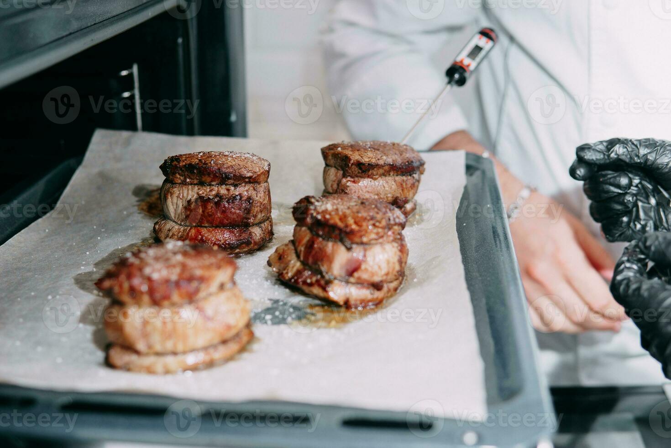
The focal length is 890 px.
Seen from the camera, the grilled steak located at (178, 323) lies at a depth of 55 centimetres.
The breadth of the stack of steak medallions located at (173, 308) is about 8 centimetres.
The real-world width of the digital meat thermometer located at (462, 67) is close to 2 centimetres.
